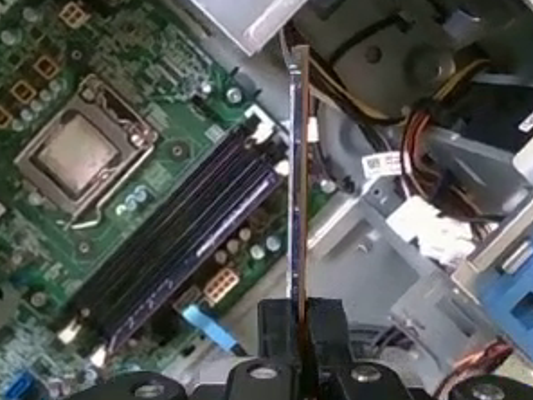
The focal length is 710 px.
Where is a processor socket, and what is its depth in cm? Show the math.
Pixel: (96, 141)
Edges: (41, 192), (129, 104)
Span in pixels = sqrt((129 - 41)^2 + (192 - 104)^2) = 124 px
Real span ≈ 6.7 cm
Depth = focal length * real span / span in pixels = 710 * 6.7 / 124 = 38.4 cm
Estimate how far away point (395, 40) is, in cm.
40.0
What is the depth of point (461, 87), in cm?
36.0
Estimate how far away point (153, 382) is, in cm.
11.3
